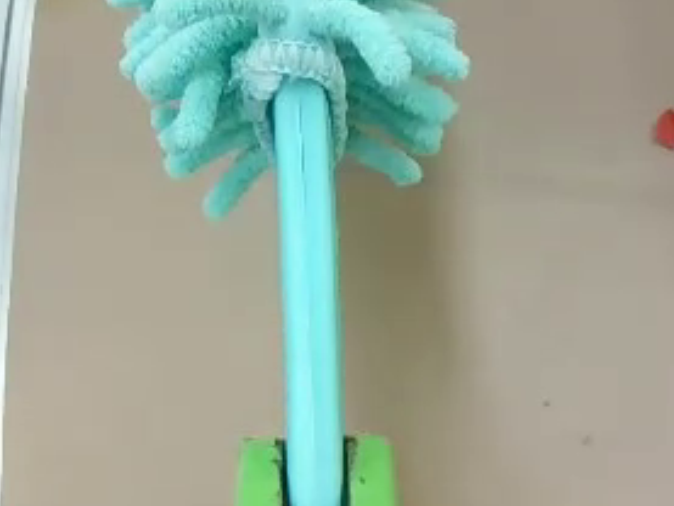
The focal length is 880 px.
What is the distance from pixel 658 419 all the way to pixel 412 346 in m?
0.122

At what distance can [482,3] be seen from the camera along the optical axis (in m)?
0.465

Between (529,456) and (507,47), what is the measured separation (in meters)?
0.212

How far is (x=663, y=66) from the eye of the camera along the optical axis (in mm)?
438

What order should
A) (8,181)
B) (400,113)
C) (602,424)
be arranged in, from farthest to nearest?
(8,181) → (602,424) → (400,113)

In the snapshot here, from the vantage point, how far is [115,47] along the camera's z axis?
0.494 metres

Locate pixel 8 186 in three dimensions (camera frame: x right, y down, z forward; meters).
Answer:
(-0.251, -0.051, 0.640)

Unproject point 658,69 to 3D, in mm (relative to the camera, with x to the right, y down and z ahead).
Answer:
(171, -96, 438)

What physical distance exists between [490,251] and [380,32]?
0.286 metres

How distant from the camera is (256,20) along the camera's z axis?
151 millimetres

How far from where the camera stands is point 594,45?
448 millimetres

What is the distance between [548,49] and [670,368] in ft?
0.580

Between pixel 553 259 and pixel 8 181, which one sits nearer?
pixel 553 259

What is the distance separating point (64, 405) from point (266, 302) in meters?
0.117

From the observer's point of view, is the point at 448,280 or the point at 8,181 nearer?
the point at 448,280

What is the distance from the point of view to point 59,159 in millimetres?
476

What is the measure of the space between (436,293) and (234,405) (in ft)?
0.364

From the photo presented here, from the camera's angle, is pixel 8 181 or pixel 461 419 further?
pixel 8 181

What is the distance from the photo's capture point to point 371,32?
147mm

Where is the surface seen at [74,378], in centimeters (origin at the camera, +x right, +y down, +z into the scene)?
(-13.4, 6.5, 43.5)

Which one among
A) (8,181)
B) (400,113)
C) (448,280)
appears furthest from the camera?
(8,181)

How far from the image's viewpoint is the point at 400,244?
431mm

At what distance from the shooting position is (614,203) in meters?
0.420
